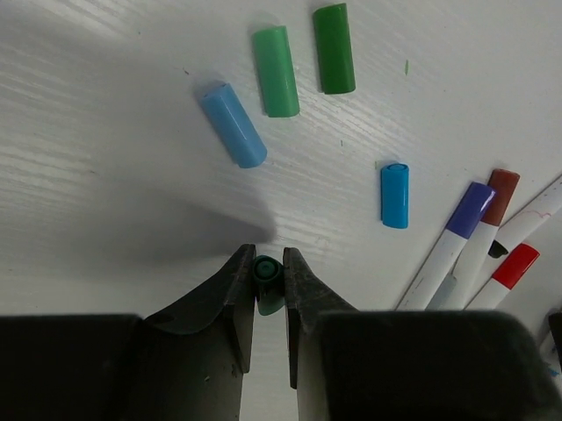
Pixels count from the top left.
Q: How far sideways must you move the gripper to be aligned with the blue pen cap near (x=395, y=174) in centimetres? A rough figure will do. Answer in a sentence.
A: It's 6 cm to the right.
Q: How far sideways must you move the gripper to be aligned with the white pen near (x=475, y=202) in centimetres? A rough figure will do. Answer in a sentence.
A: It's 11 cm to the right.
Q: What's the z-distance of the blue pen cap near (x=395, y=174) from the camera in centimetres? A rough figure will do. Tell me briefly.
A: Roughly 16 cm.
Q: In the direction the fingers point, how far is the white pen near (x=475, y=202) ahead of the jaws in centimetres? A rough figure will do. Tell me briefly.
A: Something like 4 cm.
